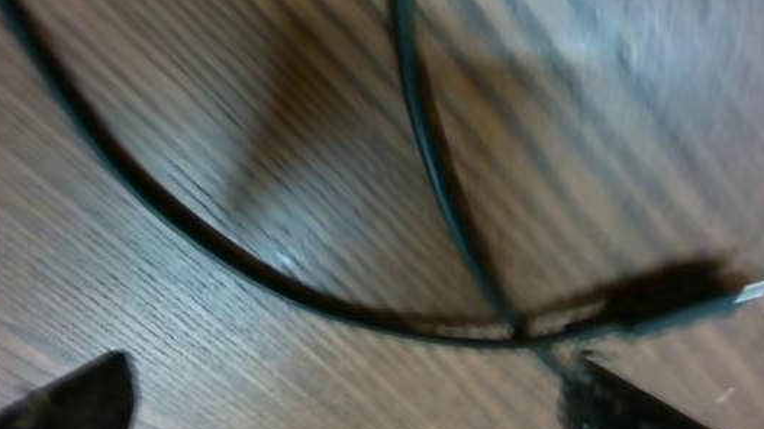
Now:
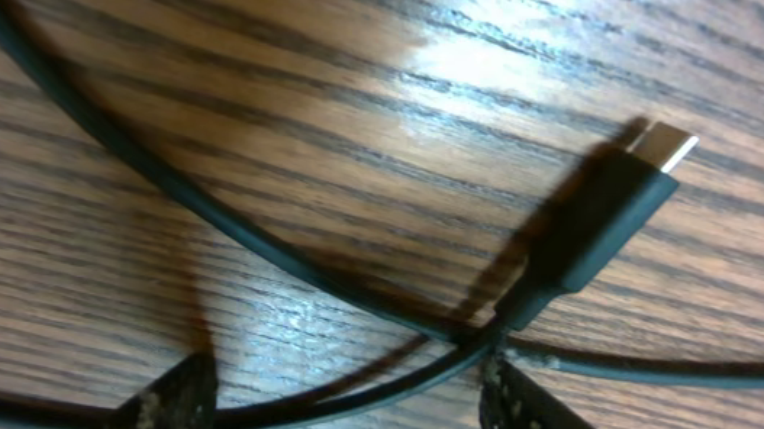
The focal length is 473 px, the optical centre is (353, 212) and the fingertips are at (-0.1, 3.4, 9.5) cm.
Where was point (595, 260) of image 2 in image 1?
[660, 324]
